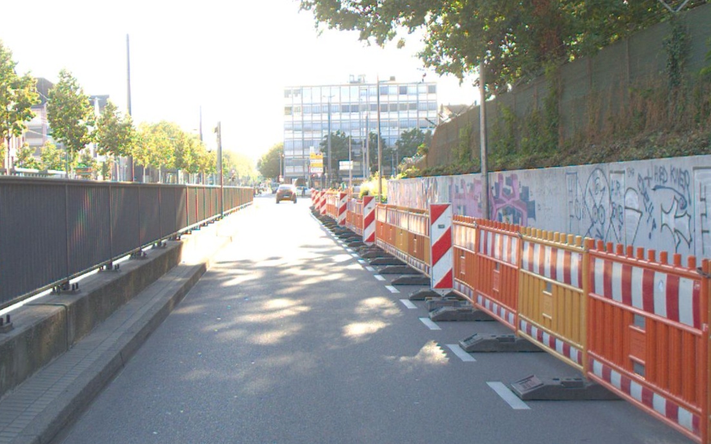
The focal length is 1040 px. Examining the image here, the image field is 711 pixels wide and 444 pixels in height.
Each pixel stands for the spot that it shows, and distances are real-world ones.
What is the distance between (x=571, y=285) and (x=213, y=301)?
6435mm

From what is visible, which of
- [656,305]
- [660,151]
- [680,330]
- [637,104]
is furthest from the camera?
[637,104]

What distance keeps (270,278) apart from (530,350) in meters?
7.95

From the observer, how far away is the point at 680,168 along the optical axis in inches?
517

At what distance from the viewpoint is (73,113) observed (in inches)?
1675

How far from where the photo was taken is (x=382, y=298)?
1427 centimetres

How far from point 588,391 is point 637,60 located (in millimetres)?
13012

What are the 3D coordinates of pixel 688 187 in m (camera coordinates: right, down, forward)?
(4.04, -0.41, 12.86)

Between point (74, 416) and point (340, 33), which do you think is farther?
point (340, 33)

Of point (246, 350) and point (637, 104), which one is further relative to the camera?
point (637, 104)

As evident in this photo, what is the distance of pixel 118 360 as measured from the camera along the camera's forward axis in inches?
331

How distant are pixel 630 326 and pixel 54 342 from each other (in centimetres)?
422

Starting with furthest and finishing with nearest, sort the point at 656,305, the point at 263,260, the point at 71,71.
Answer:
the point at 71,71
the point at 263,260
the point at 656,305

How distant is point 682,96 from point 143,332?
34.9 feet

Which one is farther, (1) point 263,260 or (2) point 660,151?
(1) point 263,260

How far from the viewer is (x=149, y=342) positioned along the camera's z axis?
10.0 m

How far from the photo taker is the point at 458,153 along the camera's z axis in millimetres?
39468

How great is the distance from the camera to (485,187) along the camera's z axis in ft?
81.4

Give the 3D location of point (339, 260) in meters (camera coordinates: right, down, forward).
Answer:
(-0.35, 0.76, 21.47)

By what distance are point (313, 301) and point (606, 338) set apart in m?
6.75

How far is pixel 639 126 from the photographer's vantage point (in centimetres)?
1902

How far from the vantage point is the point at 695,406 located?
19.7 ft

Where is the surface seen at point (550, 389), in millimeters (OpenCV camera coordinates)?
(1401, 1150, 7640)
